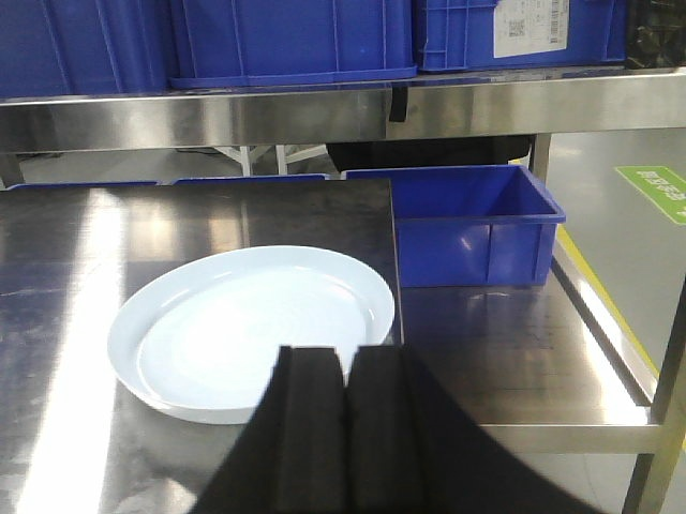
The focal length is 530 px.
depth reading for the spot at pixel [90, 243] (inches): 20.1
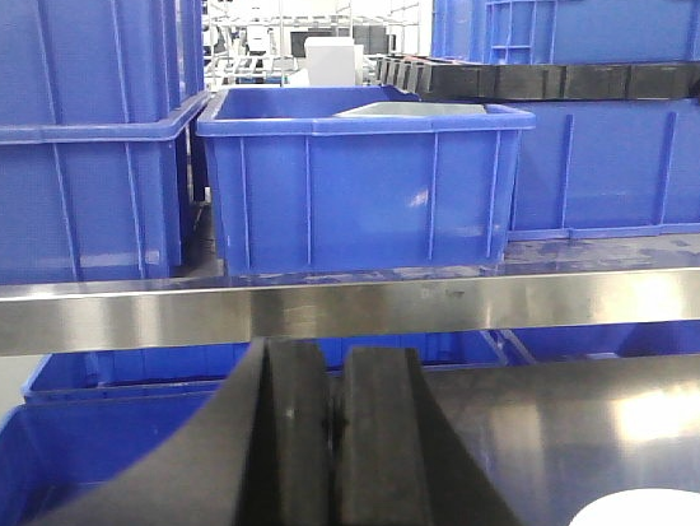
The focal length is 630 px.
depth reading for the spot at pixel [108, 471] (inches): 47.2
